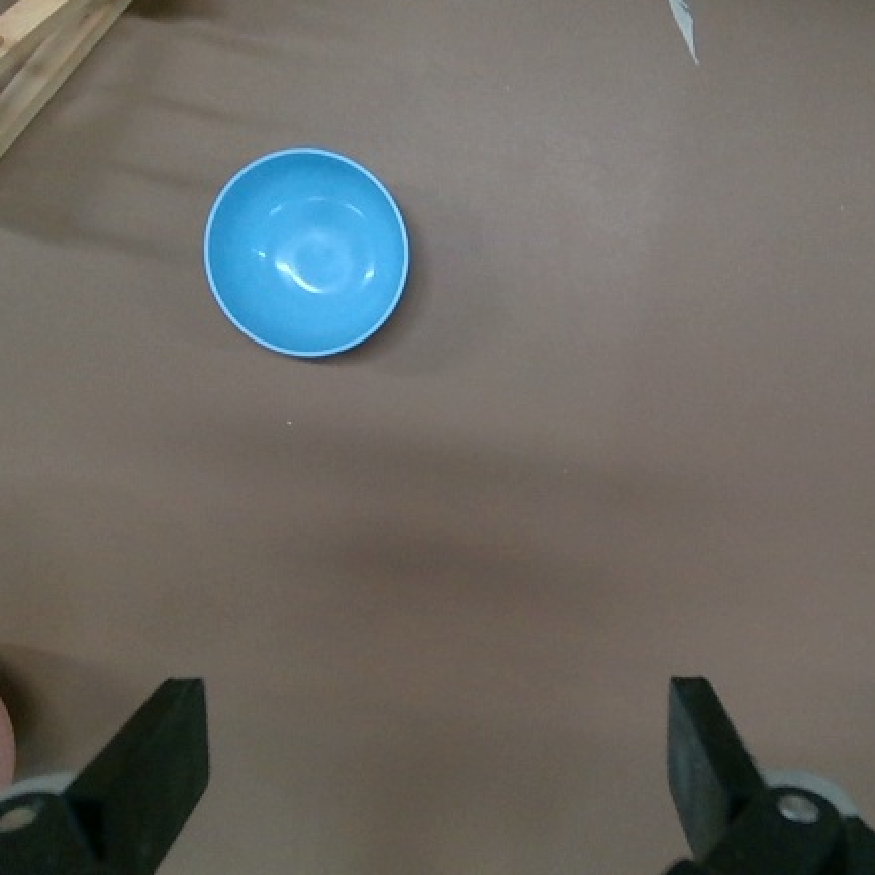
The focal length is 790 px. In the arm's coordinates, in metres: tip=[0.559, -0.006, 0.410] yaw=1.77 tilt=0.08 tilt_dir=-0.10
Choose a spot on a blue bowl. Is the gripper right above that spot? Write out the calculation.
Blue bowl: at (306, 237)
Where the gripper would land: (489, 390)
Offset right in the image ≈ -0.126 m
Offset up in the image ≈ 0.111 m
Image right, in the arm's axes = (cos(yaw), sin(yaw)) = (cos(1.77), sin(1.77)) = (-0.198, 0.980)
Image up, in the arm's axes = (-sin(yaw), cos(yaw)) = (-0.980, -0.198)
Move = offset right * image right + offset up * image up = -0.126 * (-0.198, 0.980) + 0.111 * (-0.980, -0.198) = (-0.084, -0.145) m
Goal = tip + move = (0.559, -0.006) + (-0.084, -0.145) = (0.475, -0.151) m
Distance to move = sqrt((-0.084)^2 + (-0.145)^2) = 0.168 m
Lined up (within 0.02 m)? 0.168 >= 0.02, so no
